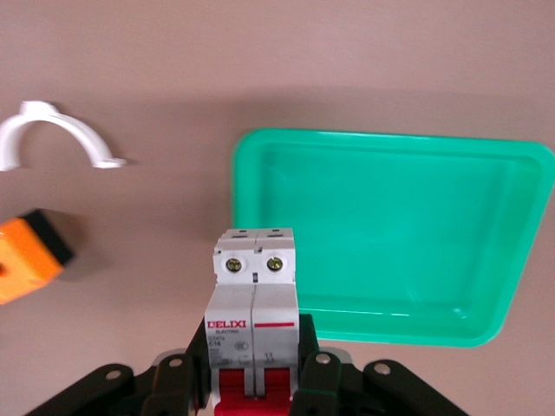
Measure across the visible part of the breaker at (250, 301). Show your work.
Actual span ≈ 7.2 cm
Endpoints: (248, 230), (254, 397)
Span in pixels = √((254 − 248)² + (397 − 230)²) = 167 px
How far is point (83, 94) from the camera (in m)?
0.358
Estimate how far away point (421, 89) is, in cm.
34.2
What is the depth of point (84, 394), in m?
0.097
